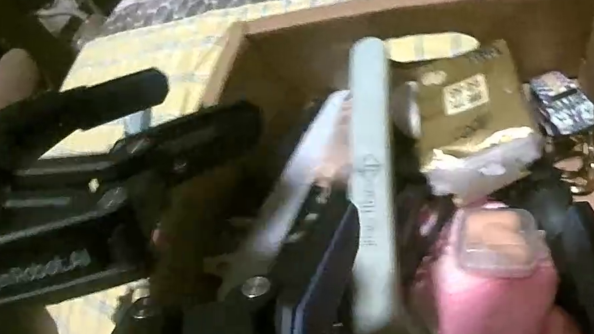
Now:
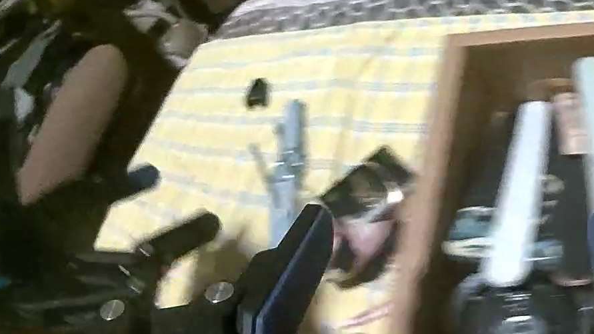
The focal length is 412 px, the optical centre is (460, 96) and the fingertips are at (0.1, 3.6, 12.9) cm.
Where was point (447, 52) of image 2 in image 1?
[228, 43]
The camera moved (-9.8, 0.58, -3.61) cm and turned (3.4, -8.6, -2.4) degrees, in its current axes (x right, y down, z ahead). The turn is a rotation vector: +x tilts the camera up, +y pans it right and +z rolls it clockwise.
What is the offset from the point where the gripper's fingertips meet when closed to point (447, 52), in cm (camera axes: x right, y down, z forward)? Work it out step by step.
Same point in image 1: (228, 43)
Lens distortion: too large to triangulate
Depth by eye ~ 28.1 cm
Right of the camera = (x - centre x) * depth / focal length = (447 - 460) * 28.1 / 412 = -0.9 cm
Down from the camera = (y - centre y) * depth / focal length = (52 - 96) * 28.1 / 412 = -3.0 cm
Offset = (right, down, depth) - fingertips = (-0.9, -3.0, 28.1) - (0.1, 3.6, 12.9) = (-1.0, -6.6, 15.2) cm
Between the fingers? no
